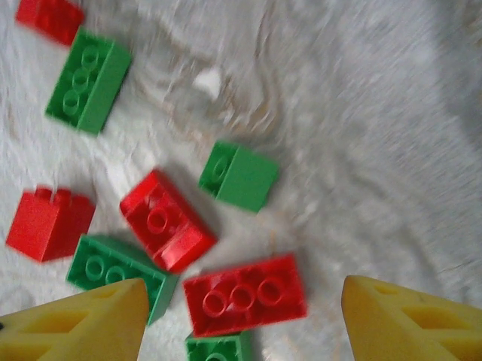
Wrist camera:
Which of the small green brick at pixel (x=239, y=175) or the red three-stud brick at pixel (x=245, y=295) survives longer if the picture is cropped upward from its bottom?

The small green brick.

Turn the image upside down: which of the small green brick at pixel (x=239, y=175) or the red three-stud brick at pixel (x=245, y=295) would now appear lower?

The small green brick.

